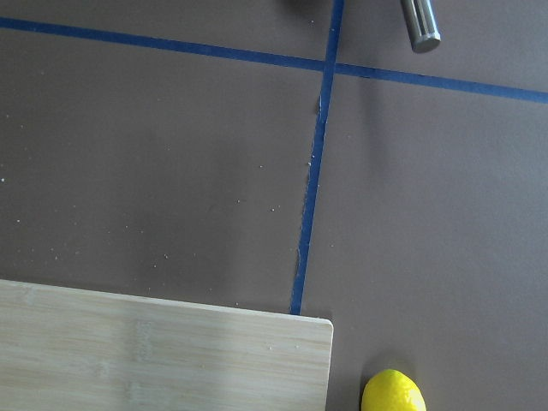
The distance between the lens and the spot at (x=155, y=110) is 15.2 inches.
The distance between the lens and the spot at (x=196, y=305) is 14.8 inches.
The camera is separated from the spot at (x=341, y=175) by 15.1 inches.
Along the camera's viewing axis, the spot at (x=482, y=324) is 15.0 inches out.
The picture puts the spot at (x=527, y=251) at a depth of 15.1 inches.
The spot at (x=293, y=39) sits 15.3 inches from the camera.
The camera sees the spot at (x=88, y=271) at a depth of 15.1 inches.
